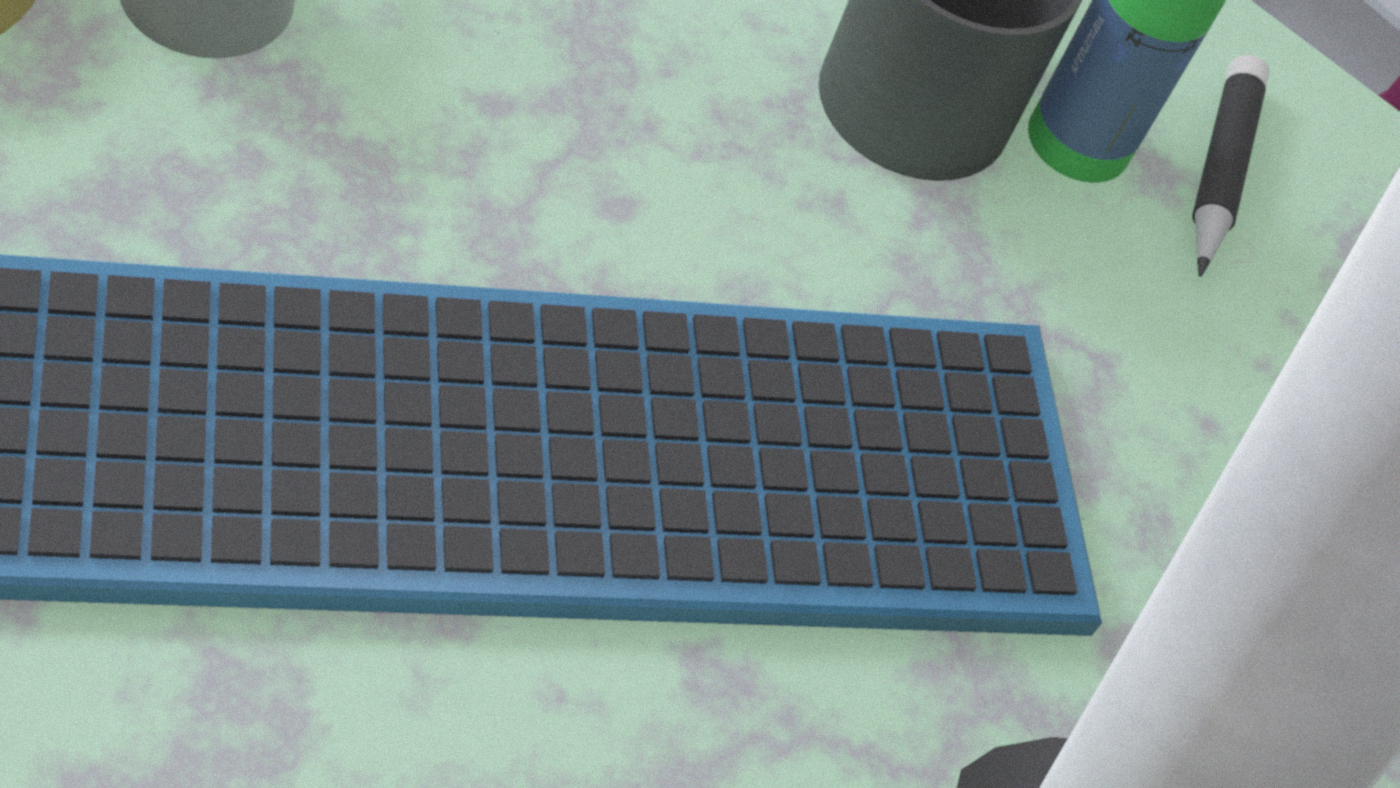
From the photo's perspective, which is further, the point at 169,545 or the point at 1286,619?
the point at 169,545

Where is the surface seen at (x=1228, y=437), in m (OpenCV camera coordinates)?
(0.205, 0.017, 0.897)

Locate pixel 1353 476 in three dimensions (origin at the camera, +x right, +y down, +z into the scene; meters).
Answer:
(0.119, 0.015, 0.421)

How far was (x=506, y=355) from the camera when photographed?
817mm

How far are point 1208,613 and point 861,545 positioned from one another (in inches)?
13.12

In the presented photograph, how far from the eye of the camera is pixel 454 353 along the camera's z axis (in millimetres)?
812

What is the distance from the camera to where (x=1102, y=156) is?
3.094ft

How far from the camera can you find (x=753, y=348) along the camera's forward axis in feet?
2.772

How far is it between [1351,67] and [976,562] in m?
1.735

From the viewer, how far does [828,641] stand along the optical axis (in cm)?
80.2

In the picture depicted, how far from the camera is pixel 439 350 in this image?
2.662 feet

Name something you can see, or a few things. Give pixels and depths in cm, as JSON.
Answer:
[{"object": "keyboard", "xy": [526, 455], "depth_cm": 79.5}]

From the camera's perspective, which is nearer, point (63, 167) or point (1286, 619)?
point (1286, 619)

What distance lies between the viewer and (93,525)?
29.19 inches

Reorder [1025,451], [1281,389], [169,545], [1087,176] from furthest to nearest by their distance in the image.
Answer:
[1087,176] > [1025,451] > [169,545] > [1281,389]

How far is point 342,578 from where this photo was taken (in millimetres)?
755

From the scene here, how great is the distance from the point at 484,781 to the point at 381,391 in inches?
5.67

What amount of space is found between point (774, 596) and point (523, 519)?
0.295ft
